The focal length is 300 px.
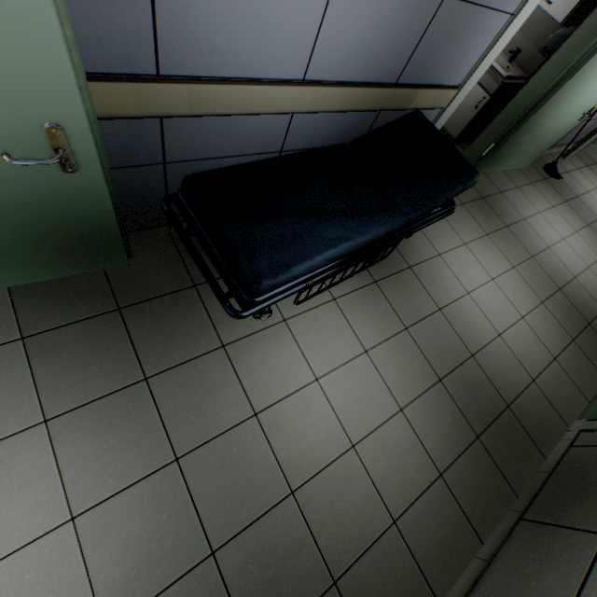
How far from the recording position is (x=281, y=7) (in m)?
1.37

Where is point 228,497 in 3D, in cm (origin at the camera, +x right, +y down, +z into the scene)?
(-40, 112, 168)

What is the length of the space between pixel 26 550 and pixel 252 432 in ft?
3.68

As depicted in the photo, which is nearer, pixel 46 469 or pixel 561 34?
pixel 46 469

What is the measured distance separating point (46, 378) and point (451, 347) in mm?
2981

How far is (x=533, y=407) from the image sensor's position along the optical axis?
8.90 ft

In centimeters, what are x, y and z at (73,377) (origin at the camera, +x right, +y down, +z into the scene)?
(-128, 45, 170)

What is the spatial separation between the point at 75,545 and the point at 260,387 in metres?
1.15

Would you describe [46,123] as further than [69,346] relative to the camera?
No

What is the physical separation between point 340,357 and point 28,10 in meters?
2.22

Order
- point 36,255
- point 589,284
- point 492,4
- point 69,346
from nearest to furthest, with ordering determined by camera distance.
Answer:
point 36,255, point 69,346, point 492,4, point 589,284

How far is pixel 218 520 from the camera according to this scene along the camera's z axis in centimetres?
163

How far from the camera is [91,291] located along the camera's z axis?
1937 mm

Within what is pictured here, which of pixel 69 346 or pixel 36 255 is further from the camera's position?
pixel 69 346

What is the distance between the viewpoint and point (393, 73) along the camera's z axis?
2.04 m

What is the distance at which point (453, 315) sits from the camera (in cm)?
290

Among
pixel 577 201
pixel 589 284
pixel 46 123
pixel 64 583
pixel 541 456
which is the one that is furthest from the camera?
pixel 577 201

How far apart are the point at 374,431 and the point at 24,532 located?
6.44 feet

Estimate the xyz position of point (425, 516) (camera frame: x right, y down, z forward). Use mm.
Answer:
(848, 1450, 1987)

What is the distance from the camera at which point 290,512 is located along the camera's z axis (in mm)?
1750

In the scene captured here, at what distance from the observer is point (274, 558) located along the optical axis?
64.2 inches

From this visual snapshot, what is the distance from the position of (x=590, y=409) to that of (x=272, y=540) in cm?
318

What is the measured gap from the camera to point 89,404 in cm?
167
